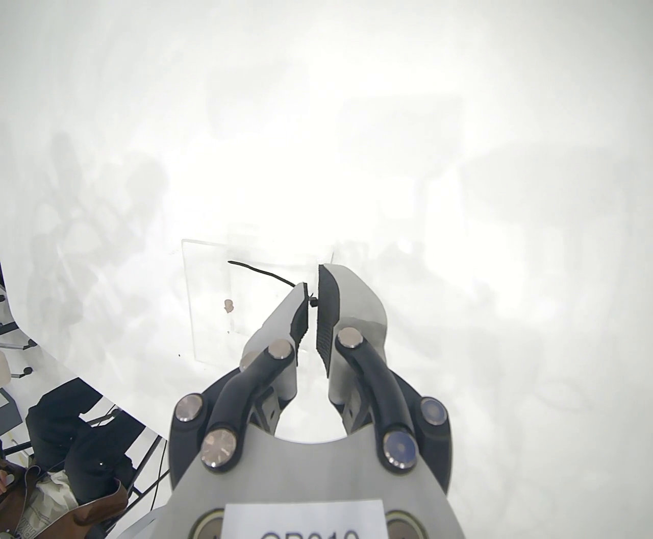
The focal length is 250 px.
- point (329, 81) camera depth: 141 millimeters
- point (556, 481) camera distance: 158 millimeters
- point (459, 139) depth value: 129 millimeters
